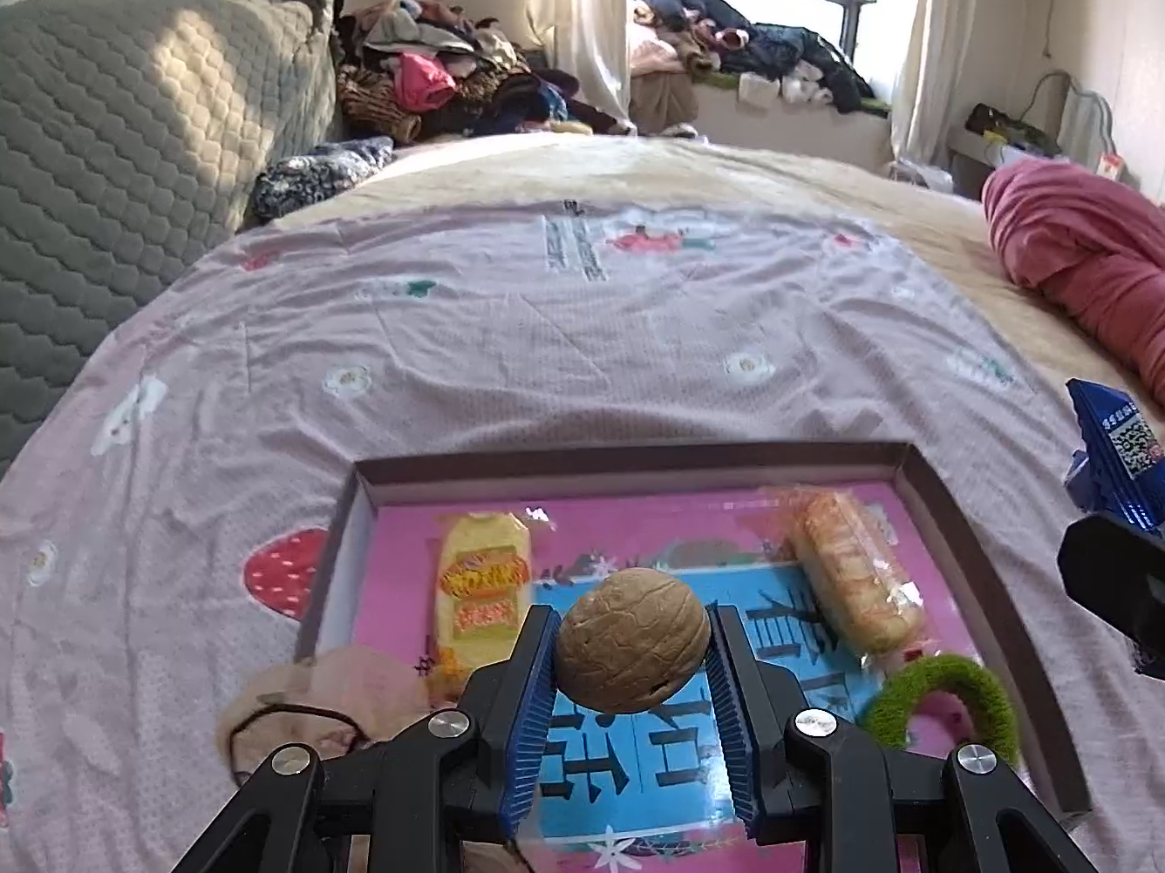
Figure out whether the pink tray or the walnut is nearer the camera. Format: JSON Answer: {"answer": "walnut"}
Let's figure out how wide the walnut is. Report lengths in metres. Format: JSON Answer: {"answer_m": 0.034}
